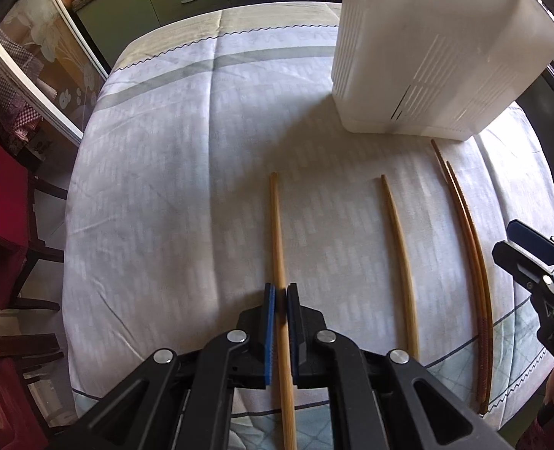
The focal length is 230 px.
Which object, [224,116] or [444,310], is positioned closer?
[444,310]

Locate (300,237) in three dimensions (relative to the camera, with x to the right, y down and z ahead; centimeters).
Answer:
(1.3, 0.7, 13.5)

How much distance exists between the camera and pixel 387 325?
0.12m

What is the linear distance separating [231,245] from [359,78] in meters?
0.12

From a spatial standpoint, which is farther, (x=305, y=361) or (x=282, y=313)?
(x=282, y=313)

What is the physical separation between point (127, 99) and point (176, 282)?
0.19m

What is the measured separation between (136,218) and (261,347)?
0.12 meters

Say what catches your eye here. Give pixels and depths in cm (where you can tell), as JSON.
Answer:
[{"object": "white utensil holder", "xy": [426, 57]}, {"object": "light patterned tablecloth", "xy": [159, 197], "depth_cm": 14.4}, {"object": "light bamboo chopstick", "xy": [277, 228], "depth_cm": 13.6}]

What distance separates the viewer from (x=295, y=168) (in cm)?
14.6

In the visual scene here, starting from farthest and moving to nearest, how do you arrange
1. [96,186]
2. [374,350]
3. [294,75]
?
[294,75] > [96,186] > [374,350]

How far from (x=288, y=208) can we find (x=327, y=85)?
0.379 feet

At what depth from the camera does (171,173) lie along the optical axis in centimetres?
14.9

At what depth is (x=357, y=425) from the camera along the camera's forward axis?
38 mm

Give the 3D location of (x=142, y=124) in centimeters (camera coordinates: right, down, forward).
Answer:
(-11.5, -8.8, 16.3)

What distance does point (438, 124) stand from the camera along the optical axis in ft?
0.44

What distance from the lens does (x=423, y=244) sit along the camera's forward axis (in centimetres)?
13.1

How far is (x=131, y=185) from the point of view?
5.82 inches

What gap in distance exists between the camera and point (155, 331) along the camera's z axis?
12.2cm
